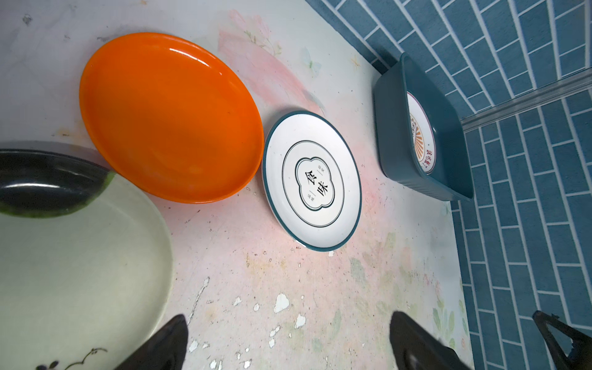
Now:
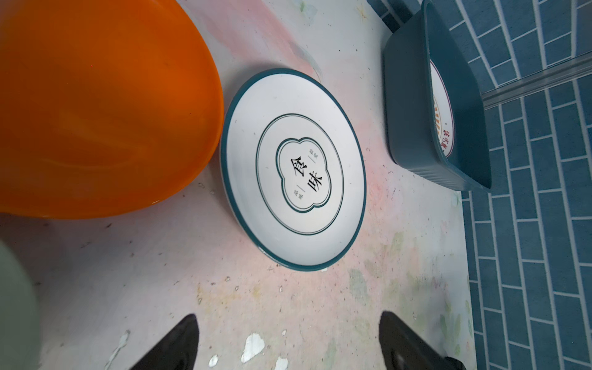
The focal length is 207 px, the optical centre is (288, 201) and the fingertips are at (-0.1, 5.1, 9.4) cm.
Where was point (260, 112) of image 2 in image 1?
[284, 140]
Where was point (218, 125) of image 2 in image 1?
[260, 150]
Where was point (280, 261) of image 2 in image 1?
[300, 242]
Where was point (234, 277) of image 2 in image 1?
[268, 252]
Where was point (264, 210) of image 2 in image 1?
[288, 207]
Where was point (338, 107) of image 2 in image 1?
[338, 134]
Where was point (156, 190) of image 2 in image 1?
[226, 190]
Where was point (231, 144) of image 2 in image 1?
[268, 162]
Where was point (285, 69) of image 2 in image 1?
[301, 110]
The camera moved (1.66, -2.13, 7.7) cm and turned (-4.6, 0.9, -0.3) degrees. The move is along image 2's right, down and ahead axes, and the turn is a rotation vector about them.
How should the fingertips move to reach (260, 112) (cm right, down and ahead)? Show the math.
Match in image 1: (284, 140)
Lens distortion: small
With the camera's turn undone = (284, 140) rotated by (4.6, -0.9, 0.3) degrees = (281, 121)
Disparity in x = 281 - 260 = 21 px
Pixels from centre = 281 - 288 = -7 px
Depth = (focal length * move right - pixels from centre * move ahead) / disparity = (207 * 1.66 - (-7) * 7.7) / 21 = (343.62 - (-53.9)) / 21 = 397.52 / 21 = 18.9 cm
Right of the camera ~ -2.6 cm
Down from the camera ~ -7.7 cm
Offset = (right, down, depth) - fingertips = (-2.6, -7.7, 18.9) - (-0.1, 5.1, 9.4) = (-2.5, -12.8, 9.5) cm
Would closing now pinch that exact spot? no
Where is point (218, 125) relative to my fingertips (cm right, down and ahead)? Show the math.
Match in image 1: (260, 150)
Lens distortion: small
With the camera's turn undone = (260, 150) rotated by (4.6, -0.9, 0.3) degrees = (256, 132)
Disparity in x = 256 - 218 = 38 px
Pixels from centre = 256 - 288 = -32 px
Depth = (focal length * move right - pixels from centre * move ahead) / disparity = (207 * 1.66 - (-32) * 7.7) / 38 = (343.62 - (-246.4)) / 38 = 590.02 / 38 = 15.5 cm
Right of the camera ~ -5.2 cm
Down from the camera ~ -5.4 cm
Offset = (right, down, depth) - fingertips = (-5.2, -5.4, 15.5) - (-0.1, 5.1, 9.4) = (-5.1, -10.5, 6.1) cm
Would closing now pinch that exact spot? no
